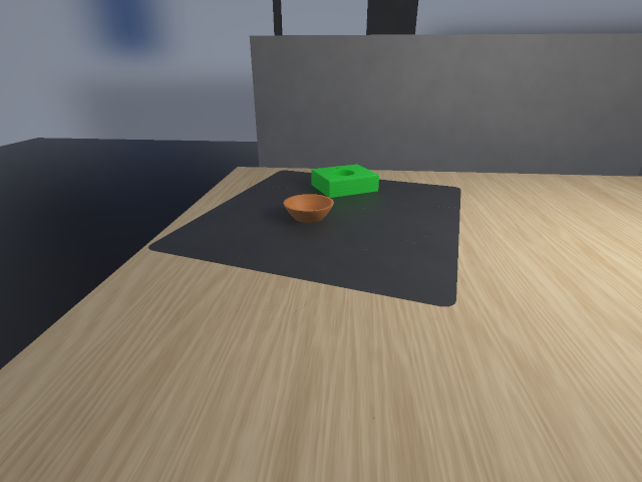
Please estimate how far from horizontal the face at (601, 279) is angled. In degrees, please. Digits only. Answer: 0
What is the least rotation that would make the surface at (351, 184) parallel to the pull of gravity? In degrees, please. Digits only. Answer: 1
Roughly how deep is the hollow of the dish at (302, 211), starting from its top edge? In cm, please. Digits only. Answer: 2.1
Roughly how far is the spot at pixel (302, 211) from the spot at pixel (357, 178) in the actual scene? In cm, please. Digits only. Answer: 16.9
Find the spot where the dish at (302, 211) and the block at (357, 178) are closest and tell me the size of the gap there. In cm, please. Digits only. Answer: 5.6
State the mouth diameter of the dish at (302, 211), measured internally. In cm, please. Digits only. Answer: 6.8
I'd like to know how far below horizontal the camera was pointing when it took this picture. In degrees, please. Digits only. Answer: 26
